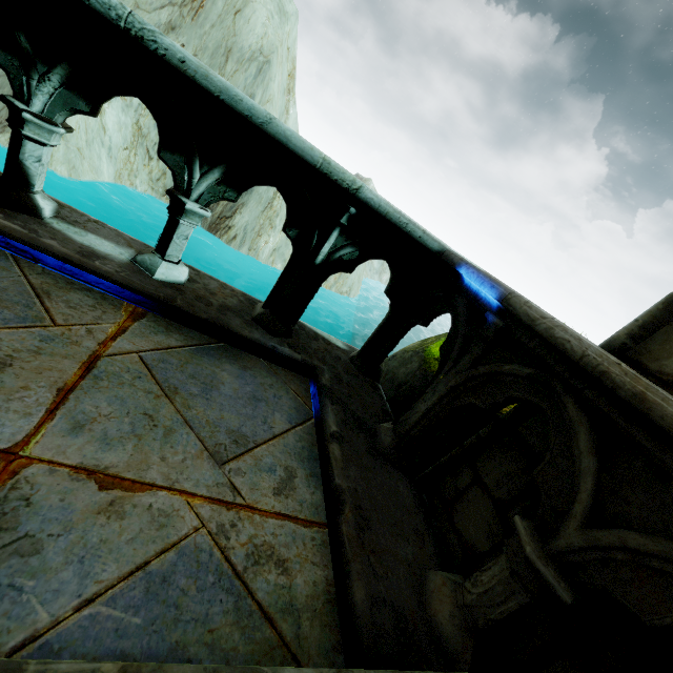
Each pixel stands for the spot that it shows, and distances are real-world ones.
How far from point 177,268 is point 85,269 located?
0.55 m

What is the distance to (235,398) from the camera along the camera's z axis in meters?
2.04

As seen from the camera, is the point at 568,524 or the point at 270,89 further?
the point at 270,89

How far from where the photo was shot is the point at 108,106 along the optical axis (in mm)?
16859

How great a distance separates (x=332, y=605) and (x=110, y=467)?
106 centimetres

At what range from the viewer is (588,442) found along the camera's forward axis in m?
1.33

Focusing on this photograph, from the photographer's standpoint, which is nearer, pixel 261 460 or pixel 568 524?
pixel 568 524

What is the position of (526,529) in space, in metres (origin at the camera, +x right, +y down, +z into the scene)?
(0.77, 0.78, 1.36)

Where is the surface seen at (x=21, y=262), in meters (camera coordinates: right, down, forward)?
(-1.79, -0.42, 1.91)

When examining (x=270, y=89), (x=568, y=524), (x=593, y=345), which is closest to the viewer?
(x=568, y=524)

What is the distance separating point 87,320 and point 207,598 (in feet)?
5.01

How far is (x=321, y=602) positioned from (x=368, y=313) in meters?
35.2

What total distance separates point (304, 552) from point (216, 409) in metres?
0.85

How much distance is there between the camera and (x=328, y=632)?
131 cm

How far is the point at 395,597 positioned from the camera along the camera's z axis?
4.75 feet

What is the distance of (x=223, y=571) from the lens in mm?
1266

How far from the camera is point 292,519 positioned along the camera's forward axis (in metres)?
1.61

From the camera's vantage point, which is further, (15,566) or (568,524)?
(568,524)

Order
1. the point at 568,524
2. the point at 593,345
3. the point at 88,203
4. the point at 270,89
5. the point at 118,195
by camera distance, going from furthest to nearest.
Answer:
the point at 270,89 → the point at 118,195 → the point at 88,203 → the point at 593,345 → the point at 568,524

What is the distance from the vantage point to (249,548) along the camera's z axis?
1388 millimetres

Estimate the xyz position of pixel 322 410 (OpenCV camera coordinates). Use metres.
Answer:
(-0.10, 0.50, 2.28)

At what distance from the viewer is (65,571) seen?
102 cm

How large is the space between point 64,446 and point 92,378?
1.28 feet
